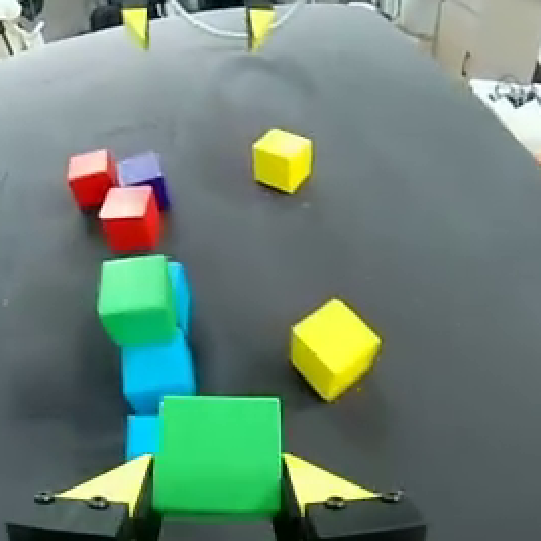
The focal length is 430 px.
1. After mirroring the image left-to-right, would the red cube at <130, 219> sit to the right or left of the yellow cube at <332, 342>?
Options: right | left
right
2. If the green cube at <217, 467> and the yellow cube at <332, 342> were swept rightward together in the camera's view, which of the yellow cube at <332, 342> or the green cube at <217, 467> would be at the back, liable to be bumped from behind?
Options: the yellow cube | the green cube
the green cube
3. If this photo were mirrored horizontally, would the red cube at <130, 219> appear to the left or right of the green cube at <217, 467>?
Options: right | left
right
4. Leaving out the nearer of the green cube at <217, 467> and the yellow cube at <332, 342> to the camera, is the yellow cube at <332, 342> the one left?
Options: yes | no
yes
